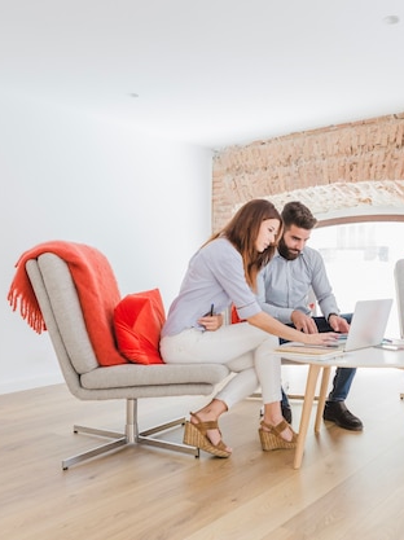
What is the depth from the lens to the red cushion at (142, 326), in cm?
243.2
